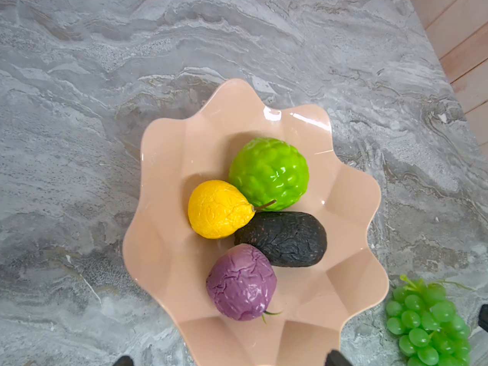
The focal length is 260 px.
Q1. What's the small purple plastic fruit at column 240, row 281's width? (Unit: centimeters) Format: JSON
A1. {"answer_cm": 5.2}

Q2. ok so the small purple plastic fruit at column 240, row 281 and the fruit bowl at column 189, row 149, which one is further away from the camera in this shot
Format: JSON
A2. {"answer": "fruit bowl"}

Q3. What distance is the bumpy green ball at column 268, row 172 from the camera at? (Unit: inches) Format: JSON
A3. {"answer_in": 8.7}

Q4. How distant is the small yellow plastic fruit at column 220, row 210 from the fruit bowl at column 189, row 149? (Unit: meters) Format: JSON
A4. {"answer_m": 0.068}

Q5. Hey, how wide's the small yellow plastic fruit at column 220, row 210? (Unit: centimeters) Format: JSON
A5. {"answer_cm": 5.1}

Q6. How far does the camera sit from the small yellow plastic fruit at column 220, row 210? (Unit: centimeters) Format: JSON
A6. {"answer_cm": 22.0}

